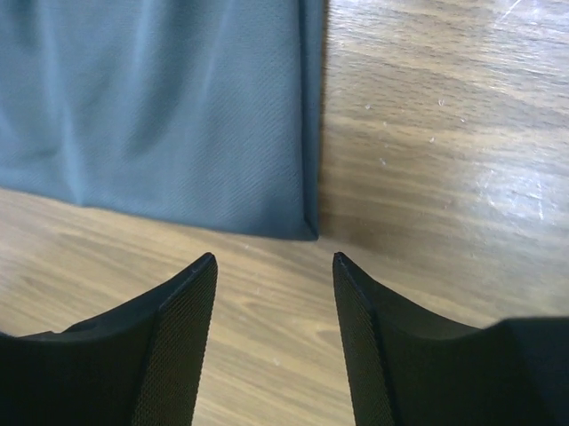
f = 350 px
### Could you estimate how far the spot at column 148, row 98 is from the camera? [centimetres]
15.8

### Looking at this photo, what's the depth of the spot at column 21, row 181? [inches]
8.2

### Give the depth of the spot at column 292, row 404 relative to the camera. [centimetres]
23.9

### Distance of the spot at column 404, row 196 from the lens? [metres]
0.142

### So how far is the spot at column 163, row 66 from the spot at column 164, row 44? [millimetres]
9

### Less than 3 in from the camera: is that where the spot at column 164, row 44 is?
no

